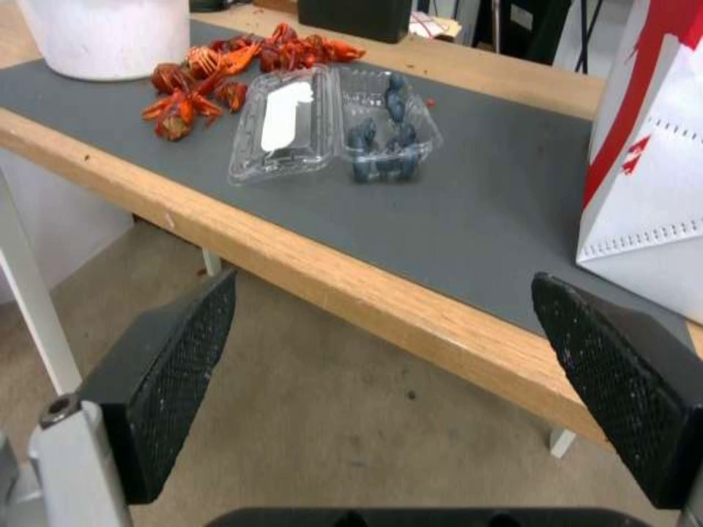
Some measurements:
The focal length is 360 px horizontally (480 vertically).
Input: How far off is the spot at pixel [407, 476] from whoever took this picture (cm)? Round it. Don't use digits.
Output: Ninety-seven centimetres
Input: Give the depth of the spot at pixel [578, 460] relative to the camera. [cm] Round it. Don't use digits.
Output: One hundred three centimetres
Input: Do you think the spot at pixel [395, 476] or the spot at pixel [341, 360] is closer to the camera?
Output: The spot at pixel [395, 476]
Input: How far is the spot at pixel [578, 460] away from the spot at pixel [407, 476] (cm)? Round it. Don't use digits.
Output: Fifty-one centimetres
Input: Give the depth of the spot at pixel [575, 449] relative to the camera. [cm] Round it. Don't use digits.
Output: One hundred four centimetres
